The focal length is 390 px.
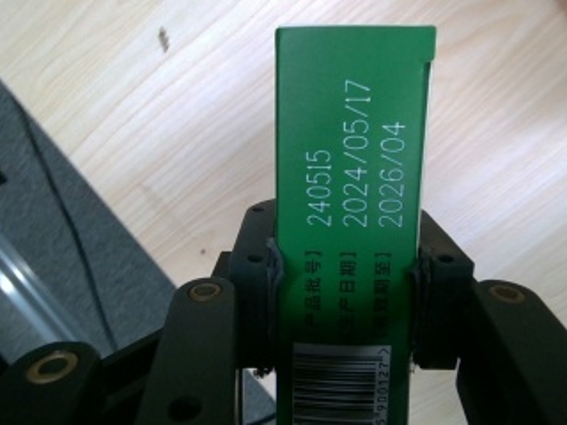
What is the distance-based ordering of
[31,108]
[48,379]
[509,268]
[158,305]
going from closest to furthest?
[48,379]
[509,268]
[31,108]
[158,305]

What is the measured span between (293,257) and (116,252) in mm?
1004

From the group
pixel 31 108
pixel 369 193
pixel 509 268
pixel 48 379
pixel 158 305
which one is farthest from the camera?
pixel 158 305

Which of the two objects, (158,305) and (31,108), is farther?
(158,305)

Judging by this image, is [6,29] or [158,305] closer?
[6,29]

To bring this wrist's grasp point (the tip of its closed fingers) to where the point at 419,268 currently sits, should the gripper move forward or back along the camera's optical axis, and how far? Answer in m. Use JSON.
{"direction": "back", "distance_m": 0.034}

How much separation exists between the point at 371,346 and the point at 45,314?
117.7 centimetres

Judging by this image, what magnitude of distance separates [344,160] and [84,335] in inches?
45.19

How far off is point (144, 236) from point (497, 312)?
0.268 metres

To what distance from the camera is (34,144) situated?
3.192 ft

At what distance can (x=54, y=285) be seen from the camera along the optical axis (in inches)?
40.23

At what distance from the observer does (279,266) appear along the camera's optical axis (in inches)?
3.11

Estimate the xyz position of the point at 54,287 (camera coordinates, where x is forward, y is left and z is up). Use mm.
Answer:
(1023, 597, -197)

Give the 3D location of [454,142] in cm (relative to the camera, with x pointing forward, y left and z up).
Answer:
(25.6, -11.6, 4.8)

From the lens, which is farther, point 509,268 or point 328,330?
point 509,268

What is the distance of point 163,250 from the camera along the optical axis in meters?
0.293

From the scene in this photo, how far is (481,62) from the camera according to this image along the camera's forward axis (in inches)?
9.72

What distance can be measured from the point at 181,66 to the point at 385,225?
238 millimetres

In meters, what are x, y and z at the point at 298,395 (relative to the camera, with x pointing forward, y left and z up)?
(0.084, -0.003, -0.040)

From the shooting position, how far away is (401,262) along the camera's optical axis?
0.078 metres

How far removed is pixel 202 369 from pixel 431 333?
49 mm

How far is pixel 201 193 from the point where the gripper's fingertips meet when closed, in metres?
0.186

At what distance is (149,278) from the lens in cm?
98.4

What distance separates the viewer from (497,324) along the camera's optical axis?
63 mm

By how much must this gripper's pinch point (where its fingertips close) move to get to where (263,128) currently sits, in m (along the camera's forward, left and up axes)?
(0.157, 0.028, 0.066)

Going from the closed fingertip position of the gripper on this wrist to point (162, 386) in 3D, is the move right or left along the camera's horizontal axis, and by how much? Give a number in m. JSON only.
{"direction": "left", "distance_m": 0.030}

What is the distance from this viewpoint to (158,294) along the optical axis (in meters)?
0.988
